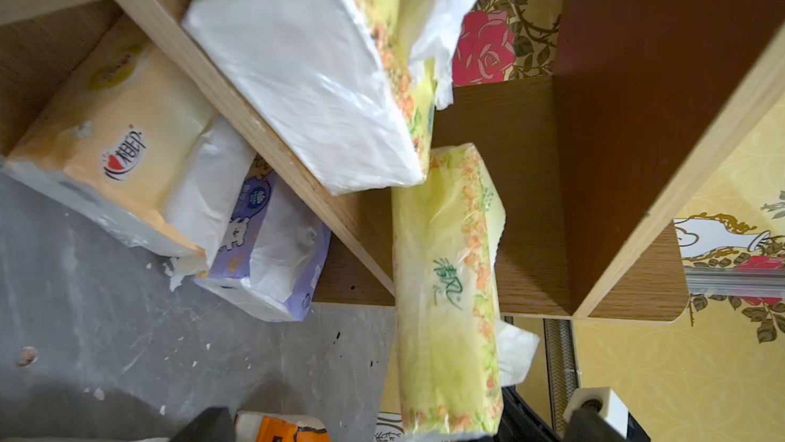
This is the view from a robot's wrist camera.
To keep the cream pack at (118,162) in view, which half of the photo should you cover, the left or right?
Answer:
Right.
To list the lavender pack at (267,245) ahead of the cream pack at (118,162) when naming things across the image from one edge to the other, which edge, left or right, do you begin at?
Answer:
Right.
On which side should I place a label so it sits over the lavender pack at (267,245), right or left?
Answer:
Left.
